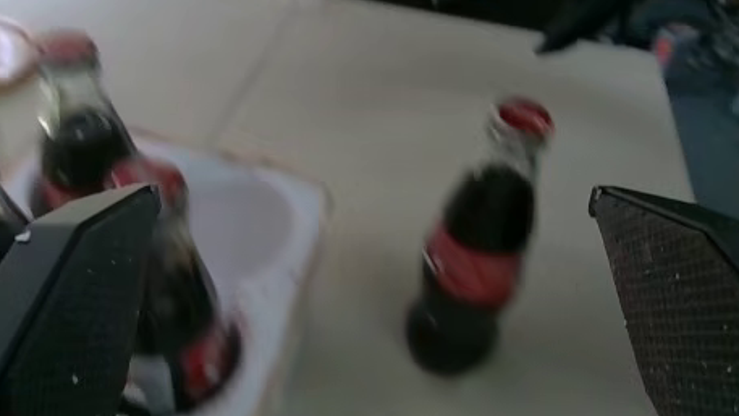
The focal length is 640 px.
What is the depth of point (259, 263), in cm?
30.6
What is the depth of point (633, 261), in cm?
9.1
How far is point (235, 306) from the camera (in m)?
0.28
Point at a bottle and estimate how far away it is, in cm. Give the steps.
Pixel: (474, 248)
Edge pixels: (439, 225), (525, 247)
Apparent size = sqrt((525 - 439)^2 + (247 - 225)^2) = 89 px
True size ≈ 4.5 cm
Distance from the camera = focal length * true size / apparent size = 640 * 4.5 / 89 = 32.4 cm
